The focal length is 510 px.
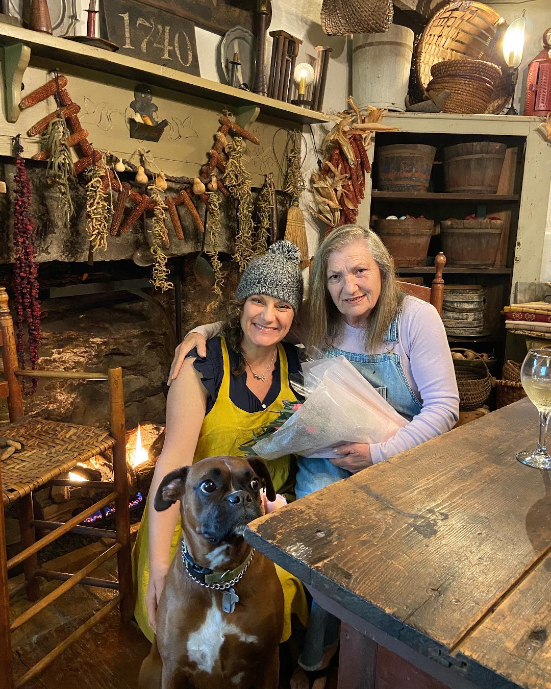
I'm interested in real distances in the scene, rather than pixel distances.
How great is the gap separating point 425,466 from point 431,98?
277 cm

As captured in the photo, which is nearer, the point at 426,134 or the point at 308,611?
the point at 308,611

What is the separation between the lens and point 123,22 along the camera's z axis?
2.00 m

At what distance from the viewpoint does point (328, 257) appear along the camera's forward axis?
5.39 ft

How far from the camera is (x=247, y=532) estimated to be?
2.51ft

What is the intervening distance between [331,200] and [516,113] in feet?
4.69

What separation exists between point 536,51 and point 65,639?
4.19 meters

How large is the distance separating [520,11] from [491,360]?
2.36m

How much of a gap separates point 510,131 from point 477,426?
8.50 ft

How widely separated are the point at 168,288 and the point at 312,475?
116 centimetres

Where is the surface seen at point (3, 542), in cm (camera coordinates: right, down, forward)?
(-70, 51, 132)

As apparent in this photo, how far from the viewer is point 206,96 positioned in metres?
2.28

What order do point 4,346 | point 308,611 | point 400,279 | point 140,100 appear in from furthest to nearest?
point 400,279 > point 140,100 > point 4,346 > point 308,611

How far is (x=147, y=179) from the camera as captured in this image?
2.08 m

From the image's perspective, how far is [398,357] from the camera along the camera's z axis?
161cm

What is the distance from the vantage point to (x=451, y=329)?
3.26 metres

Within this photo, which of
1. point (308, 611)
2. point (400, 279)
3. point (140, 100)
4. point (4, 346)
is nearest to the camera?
point (308, 611)

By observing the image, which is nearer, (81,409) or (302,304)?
(302,304)

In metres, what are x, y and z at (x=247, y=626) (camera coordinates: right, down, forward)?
(-0.06, 0.61, 1.11)

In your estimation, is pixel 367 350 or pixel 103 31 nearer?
pixel 367 350

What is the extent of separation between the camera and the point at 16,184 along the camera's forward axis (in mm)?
1731

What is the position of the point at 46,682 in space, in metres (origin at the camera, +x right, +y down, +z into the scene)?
(-0.68, 1.01, 1.54)

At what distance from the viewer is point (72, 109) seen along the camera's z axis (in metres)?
1.81
